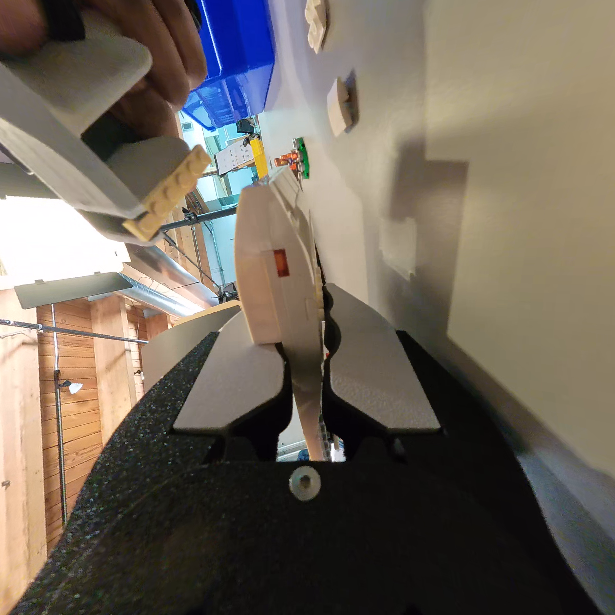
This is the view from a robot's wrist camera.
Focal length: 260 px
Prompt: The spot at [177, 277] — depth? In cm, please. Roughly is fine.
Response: about 448cm

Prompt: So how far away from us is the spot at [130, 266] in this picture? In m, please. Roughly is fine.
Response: about 3.61m

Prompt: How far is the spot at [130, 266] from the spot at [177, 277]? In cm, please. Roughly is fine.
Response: about 90cm

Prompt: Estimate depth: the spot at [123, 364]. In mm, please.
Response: about 3312mm

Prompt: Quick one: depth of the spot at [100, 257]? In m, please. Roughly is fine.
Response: about 0.74m

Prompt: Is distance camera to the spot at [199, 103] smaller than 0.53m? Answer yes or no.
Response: yes

